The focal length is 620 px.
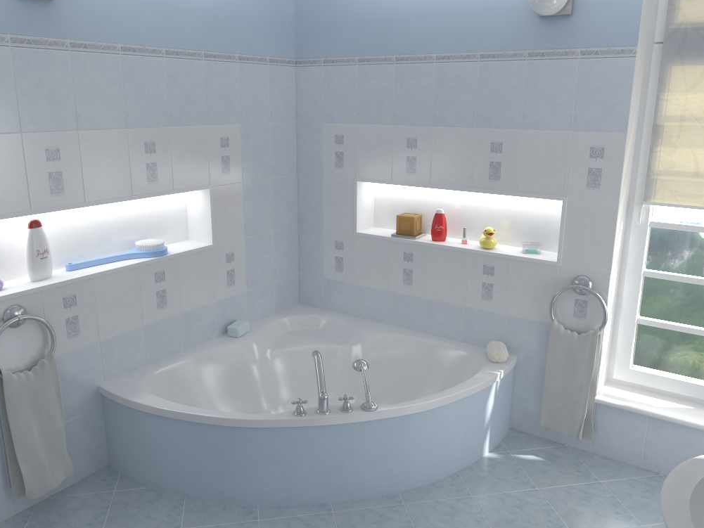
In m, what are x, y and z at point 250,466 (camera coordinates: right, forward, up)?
(-0.46, 2.81, -0.91)

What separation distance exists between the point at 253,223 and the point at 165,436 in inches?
55.3

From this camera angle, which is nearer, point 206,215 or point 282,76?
point 206,215

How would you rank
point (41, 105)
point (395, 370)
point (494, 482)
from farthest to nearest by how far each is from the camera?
point (395, 370) > point (494, 482) > point (41, 105)

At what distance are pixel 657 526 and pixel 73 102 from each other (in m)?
3.17

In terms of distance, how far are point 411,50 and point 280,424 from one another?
6.87ft

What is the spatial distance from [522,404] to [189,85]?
98.1 inches

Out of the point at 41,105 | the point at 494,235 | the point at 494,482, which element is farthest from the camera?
the point at 494,235

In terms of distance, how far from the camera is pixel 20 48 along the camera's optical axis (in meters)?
2.51

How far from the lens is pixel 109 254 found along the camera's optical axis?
321 cm

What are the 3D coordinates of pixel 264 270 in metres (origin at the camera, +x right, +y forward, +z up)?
(-0.55, 3.93, -0.04)

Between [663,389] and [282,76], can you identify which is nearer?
[663,389]

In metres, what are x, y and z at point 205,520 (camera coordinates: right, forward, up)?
(-0.65, 2.77, -1.14)

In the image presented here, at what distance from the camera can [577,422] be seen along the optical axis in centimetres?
323

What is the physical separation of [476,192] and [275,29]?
5.06 ft

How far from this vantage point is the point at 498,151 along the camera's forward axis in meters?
3.26

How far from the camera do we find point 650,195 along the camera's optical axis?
3.04 metres

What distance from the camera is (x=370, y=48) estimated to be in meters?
3.56

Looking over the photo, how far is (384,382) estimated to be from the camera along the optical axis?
3695mm

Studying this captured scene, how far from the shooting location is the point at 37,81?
2.59 m

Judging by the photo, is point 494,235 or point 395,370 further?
point 395,370

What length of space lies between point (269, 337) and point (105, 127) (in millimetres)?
1573

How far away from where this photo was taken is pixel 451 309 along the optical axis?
3615 millimetres
